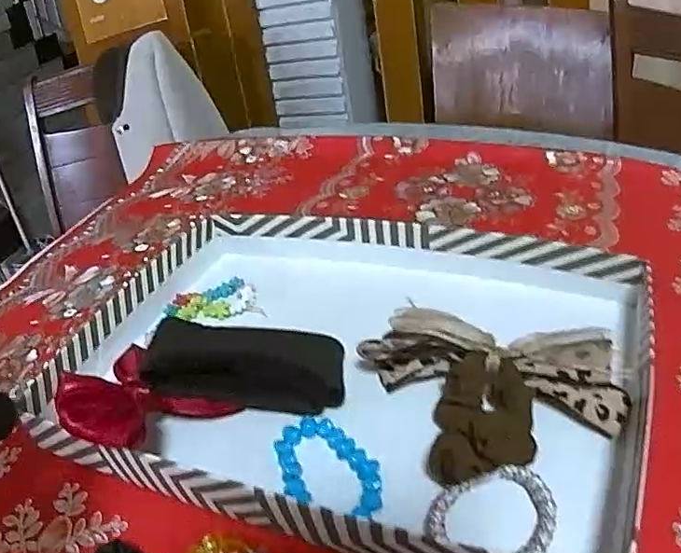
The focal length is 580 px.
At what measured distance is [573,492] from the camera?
0.226 meters

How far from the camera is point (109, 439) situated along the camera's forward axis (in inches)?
9.47

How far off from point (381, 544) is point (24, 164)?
8.457ft

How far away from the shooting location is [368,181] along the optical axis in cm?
56.4

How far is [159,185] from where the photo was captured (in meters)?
0.682

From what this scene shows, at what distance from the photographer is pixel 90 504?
0.881 ft

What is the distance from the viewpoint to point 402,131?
68.7cm

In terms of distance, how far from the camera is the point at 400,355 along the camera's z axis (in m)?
0.299

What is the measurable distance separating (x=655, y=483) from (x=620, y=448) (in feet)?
0.080

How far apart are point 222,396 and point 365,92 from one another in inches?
45.72

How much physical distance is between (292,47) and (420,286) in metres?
1.020

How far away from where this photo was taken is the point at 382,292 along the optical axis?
38.2 cm

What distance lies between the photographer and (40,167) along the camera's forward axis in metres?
1.215

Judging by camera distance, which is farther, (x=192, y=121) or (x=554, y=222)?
(x=192, y=121)

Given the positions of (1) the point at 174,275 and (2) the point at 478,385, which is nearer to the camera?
(2) the point at 478,385

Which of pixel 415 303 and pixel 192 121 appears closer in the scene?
pixel 415 303

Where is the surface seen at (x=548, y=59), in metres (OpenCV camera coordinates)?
(0.358, -0.418, 0.947)

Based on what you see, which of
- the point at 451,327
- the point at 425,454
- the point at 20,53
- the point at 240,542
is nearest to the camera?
the point at 240,542

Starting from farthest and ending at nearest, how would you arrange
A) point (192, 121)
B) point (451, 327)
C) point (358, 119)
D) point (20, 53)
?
point (20, 53) → point (358, 119) → point (192, 121) → point (451, 327)

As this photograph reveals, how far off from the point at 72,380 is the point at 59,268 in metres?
0.315

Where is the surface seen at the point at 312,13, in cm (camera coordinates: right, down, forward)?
(-7.1, -58.9, 116.9)

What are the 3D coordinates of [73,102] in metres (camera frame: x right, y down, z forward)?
(-0.576, -0.415, 1.123)

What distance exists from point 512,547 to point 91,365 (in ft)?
0.923
